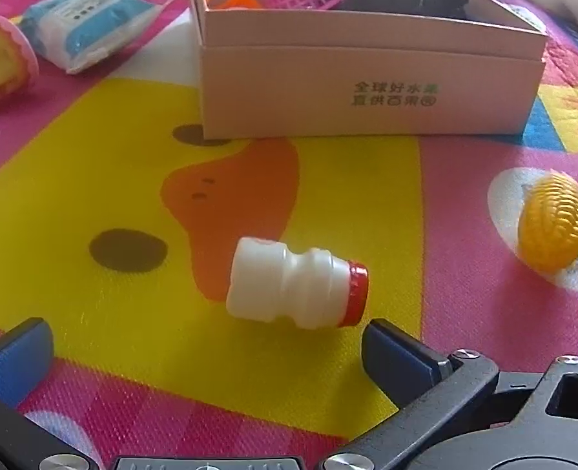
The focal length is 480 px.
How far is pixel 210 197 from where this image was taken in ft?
0.661

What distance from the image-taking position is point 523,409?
7.7cm

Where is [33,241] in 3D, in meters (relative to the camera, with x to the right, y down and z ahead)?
(-0.097, 0.003, 0.167)

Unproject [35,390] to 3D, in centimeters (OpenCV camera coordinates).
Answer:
(-7.2, 4.7, 12.1)

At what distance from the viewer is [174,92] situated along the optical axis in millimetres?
271

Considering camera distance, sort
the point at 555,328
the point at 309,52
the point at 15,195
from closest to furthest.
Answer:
the point at 555,328, the point at 15,195, the point at 309,52

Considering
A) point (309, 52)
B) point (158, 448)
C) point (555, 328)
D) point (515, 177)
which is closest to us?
point (158, 448)

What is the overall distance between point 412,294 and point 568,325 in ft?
0.219

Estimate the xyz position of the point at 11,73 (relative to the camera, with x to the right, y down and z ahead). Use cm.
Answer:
(-15.7, -9.3, 23.4)

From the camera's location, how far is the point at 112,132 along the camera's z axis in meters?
0.233

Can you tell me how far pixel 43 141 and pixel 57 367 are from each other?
139 mm

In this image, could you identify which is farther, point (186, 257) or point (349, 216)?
point (349, 216)

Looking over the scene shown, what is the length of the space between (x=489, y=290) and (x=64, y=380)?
153mm

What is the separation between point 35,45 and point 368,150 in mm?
231

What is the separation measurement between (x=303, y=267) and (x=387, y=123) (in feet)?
0.428

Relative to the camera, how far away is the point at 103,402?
12.4cm

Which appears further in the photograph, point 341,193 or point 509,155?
point 509,155

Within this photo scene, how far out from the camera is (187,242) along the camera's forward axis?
180 millimetres

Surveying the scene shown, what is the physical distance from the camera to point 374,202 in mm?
211

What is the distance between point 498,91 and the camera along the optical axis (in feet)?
0.813

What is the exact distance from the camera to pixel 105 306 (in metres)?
0.151

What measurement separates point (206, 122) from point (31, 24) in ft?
0.562

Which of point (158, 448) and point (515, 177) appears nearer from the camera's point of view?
point (158, 448)
